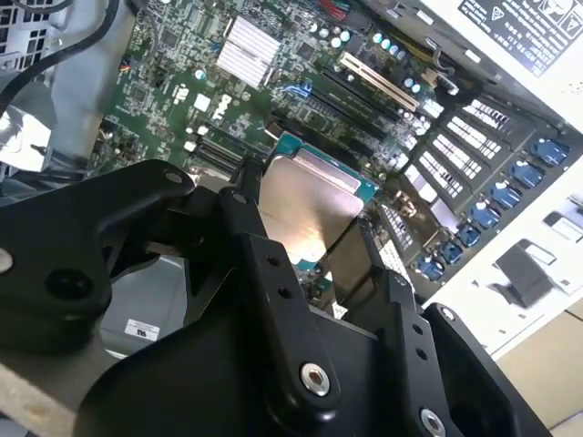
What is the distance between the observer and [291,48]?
318mm

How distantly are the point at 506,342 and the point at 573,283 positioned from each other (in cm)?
14.1

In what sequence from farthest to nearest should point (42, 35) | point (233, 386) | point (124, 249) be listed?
point (42, 35) → point (124, 249) → point (233, 386)

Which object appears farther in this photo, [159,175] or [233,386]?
[159,175]

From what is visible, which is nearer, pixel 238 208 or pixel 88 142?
pixel 238 208

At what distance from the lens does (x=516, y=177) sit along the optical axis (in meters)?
0.26

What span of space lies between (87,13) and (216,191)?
0.977ft

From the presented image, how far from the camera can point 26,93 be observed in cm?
27.4

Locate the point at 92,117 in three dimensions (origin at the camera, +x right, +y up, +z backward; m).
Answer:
(-0.199, 0.100, -0.358)

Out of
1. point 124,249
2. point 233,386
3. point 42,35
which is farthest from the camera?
point 42,35

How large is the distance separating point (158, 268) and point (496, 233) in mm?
343

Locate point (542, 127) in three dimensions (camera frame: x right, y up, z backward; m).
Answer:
(0.178, 0.064, -0.252)

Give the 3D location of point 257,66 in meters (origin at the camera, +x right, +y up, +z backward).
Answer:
(-0.030, 0.134, -0.320)

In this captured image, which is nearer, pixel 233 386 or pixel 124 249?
pixel 233 386

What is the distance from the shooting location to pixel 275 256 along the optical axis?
3.51 inches

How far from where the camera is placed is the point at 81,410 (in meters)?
0.05

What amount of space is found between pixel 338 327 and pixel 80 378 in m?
0.05

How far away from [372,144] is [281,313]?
0.32 m

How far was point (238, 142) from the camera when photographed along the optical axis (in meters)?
0.36

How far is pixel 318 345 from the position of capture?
0.07m

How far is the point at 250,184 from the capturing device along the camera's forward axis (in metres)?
0.13

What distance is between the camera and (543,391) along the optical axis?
2.27m

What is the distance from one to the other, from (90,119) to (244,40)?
17.8 centimetres
